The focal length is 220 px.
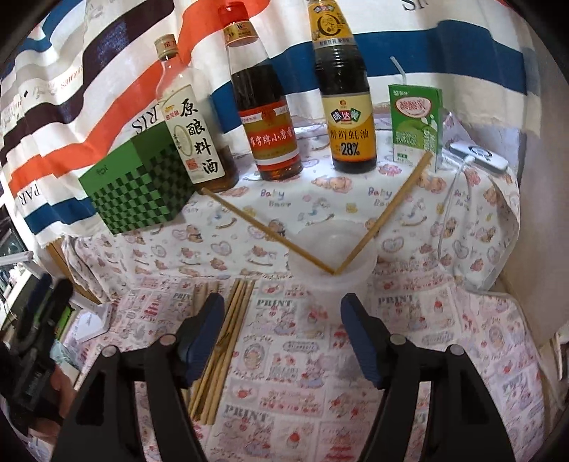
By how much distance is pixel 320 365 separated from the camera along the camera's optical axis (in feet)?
0.727

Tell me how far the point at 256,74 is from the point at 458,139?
325 mm

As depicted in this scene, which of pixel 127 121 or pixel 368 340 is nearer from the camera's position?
pixel 368 340

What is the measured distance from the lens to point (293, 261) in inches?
9.04

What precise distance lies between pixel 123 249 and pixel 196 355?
0.422m

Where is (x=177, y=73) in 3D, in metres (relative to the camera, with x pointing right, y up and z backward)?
(-0.135, 0.214, -0.193)

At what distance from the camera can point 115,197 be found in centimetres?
25.8

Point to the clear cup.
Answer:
(333, 262)

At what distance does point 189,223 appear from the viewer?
309 mm

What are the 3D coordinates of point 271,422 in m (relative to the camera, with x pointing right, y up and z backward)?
(-0.013, -0.199, -0.175)

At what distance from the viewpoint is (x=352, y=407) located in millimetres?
171

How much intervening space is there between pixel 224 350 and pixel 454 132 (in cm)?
49.2

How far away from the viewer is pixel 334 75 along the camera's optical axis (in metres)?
0.177

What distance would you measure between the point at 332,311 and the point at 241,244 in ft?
0.547

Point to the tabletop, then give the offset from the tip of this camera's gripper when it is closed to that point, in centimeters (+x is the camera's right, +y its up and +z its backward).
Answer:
(313,373), offset (3.4, -11.7, -8.6)

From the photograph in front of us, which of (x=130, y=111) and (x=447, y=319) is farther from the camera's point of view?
(x=130, y=111)

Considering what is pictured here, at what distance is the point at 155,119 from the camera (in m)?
0.308

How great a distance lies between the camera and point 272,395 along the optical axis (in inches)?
7.99
